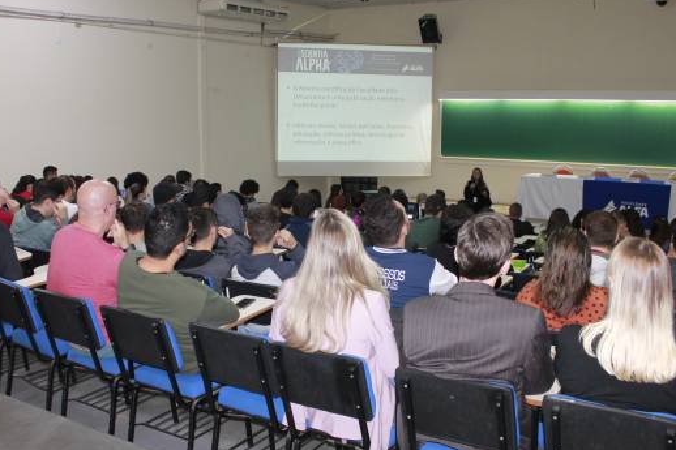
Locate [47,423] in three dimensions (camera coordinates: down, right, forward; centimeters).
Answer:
(75, -109, 257)

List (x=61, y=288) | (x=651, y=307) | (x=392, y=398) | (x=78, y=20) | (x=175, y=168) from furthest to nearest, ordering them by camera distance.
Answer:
(x=175, y=168) → (x=78, y=20) → (x=61, y=288) → (x=392, y=398) → (x=651, y=307)

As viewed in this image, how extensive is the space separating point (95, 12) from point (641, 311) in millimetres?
8818

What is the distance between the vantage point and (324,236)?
269 cm

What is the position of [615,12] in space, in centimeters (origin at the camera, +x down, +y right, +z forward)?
(-330, 430, 1066)

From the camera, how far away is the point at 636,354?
7.15 feet

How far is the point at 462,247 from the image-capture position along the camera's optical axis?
2.53 m

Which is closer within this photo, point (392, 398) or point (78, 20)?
point (392, 398)

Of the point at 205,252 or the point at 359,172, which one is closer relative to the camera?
the point at 205,252

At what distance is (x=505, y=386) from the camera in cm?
223

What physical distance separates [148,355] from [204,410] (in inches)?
15.2

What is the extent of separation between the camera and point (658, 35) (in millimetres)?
10390

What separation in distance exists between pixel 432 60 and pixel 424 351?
378 inches

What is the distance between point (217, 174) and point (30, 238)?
614cm

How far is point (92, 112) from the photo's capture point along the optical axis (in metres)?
9.41

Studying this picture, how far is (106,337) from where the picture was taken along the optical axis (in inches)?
132

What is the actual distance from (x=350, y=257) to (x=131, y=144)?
8047mm

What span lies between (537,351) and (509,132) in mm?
9955

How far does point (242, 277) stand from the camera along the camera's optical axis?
4070 mm

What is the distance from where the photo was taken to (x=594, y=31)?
35.6 ft

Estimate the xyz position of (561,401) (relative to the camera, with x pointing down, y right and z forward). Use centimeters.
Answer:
(54, 69, 215)

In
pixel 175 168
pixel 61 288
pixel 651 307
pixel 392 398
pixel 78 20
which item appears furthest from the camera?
pixel 175 168

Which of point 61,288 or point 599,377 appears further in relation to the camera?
point 61,288
